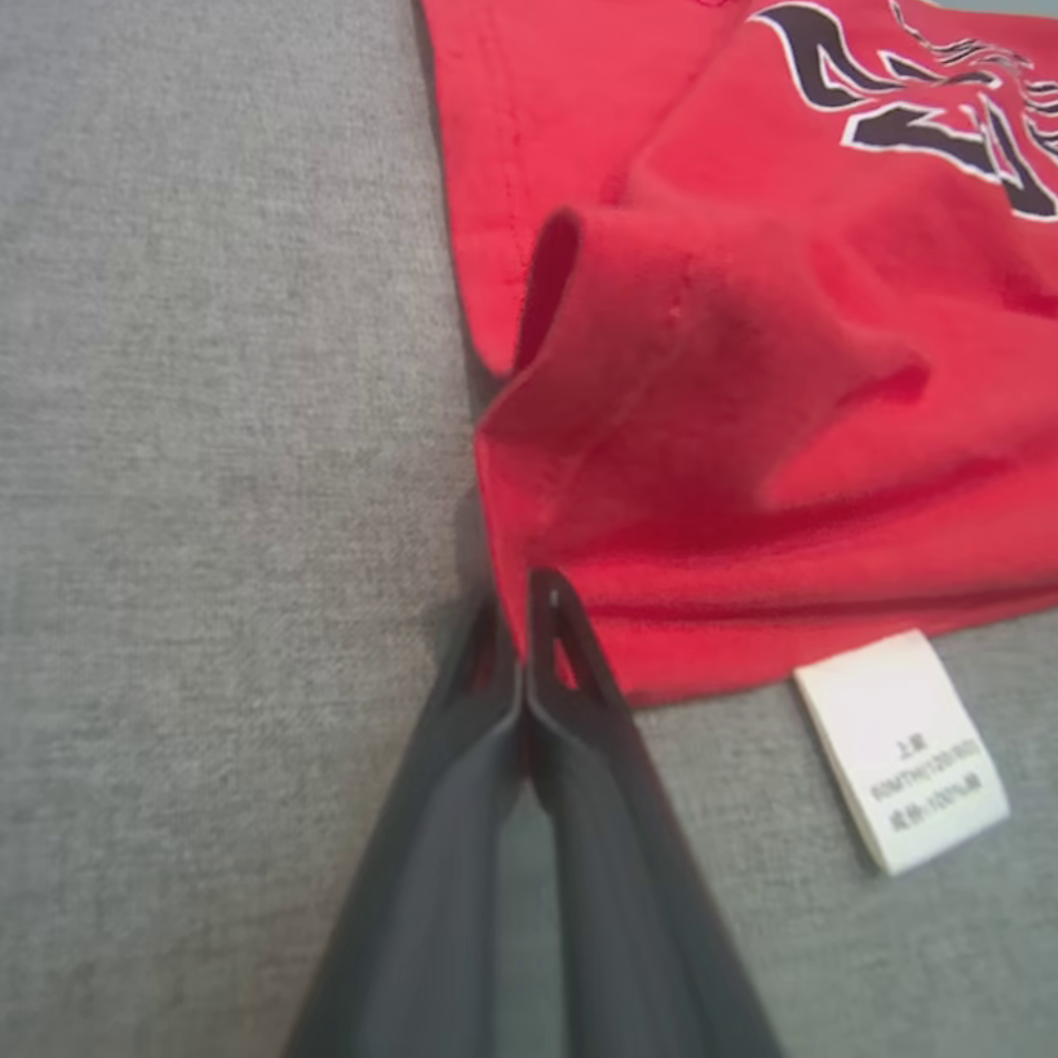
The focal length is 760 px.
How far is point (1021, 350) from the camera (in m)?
0.17
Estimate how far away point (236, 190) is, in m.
0.14
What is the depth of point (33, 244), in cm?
11.7
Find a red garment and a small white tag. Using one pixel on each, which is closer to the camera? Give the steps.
Red garment: pixel (963, 362), depth ≈ 15.9 cm
Small white tag: pixel (895, 729), depth ≈ 11.8 cm
Comparison: 11.8 < 15.9
Answer: small white tag
